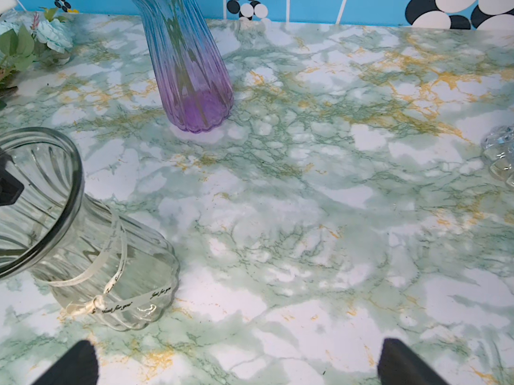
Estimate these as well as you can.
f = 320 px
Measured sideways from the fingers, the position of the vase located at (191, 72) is 0.050 m left.
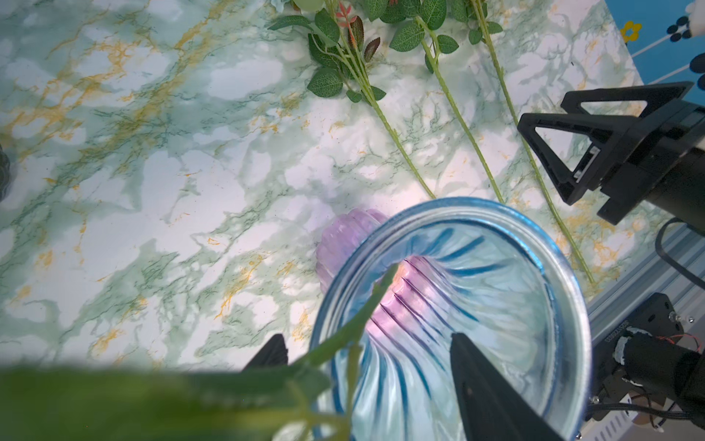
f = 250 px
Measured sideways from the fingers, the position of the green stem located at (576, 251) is 0.308 m right.
